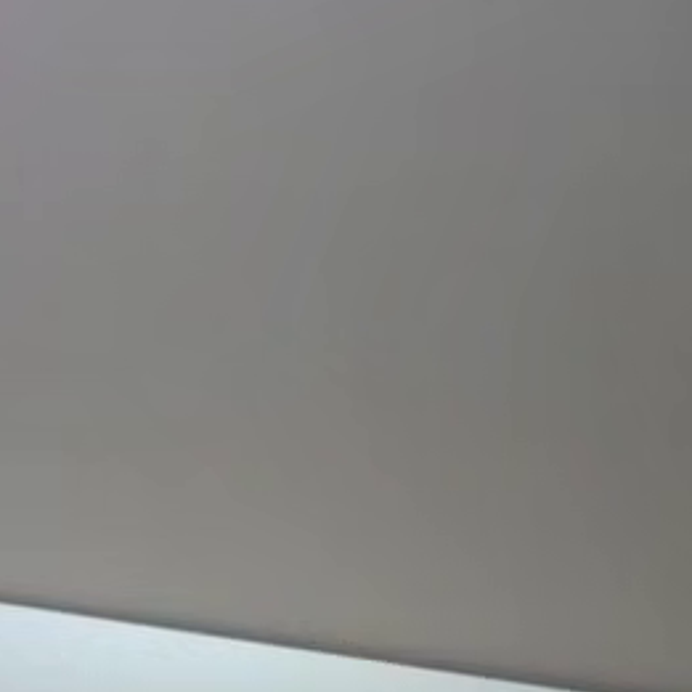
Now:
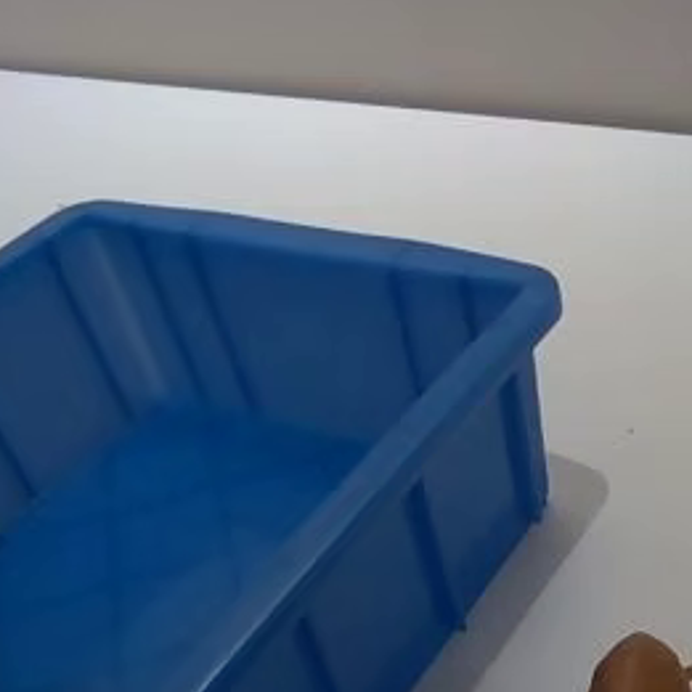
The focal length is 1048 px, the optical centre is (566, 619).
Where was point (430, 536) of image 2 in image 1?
out of view
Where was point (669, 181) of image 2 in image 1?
out of view
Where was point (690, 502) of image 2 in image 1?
out of view
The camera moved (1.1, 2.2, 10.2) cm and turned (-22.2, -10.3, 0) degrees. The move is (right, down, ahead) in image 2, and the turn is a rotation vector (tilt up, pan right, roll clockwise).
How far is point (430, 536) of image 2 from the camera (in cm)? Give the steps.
Same point in image 1: out of view, so can't triangulate
Estimated depth ≈ 25.7 cm
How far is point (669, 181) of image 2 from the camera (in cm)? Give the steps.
Same point in image 1: out of view, so can't triangulate
Estimated depth ≈ 45.4 cm
